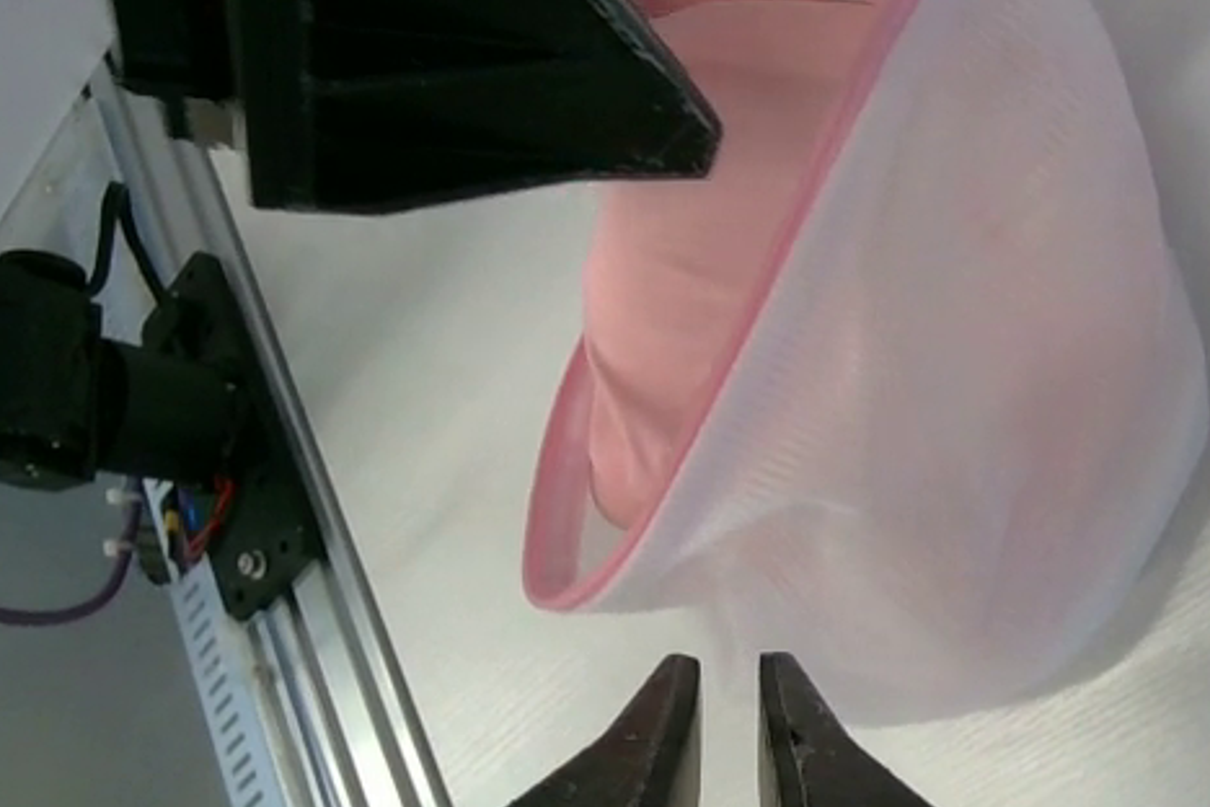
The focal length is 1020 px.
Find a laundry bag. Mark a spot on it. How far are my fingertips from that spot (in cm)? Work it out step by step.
Where the fingertips would meet: at (726, 676), depth ~ 14.9 cm
Laundry bag: at (921, 122), depth ~ 21.5 cm
Ahead = object depth - fingertip depth = 21.5 - 14.9 = 6.6 cm
Right of the fingertips ~ 4.0 cm
Down from the fingertips ~ -10.9 cm
Straight-line distance = sqrt(ahead**2 + right**2 + down**2) = sqrt(6.6**2 + 4.0**2 + (-10.9)**2) = 13.4 cm
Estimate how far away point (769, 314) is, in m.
0.195
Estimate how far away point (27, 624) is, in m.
0.616
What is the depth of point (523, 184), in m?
0.187
